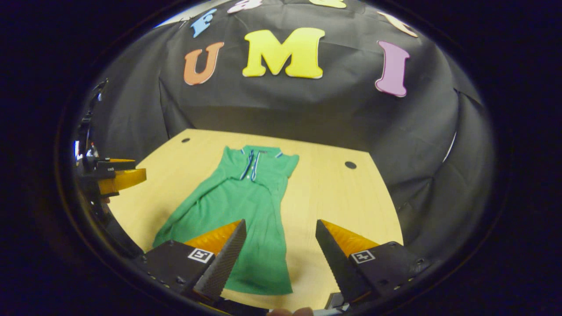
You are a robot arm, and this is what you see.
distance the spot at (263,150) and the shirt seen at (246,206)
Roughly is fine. roughly 33 centimeters
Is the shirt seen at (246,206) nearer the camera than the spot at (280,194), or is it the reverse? Going with the shirt seen at (246,206).
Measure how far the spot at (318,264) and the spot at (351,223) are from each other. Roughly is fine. Somewhere around 17 centimeters.
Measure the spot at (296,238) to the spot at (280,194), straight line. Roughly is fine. It comes to 16 centimeters.
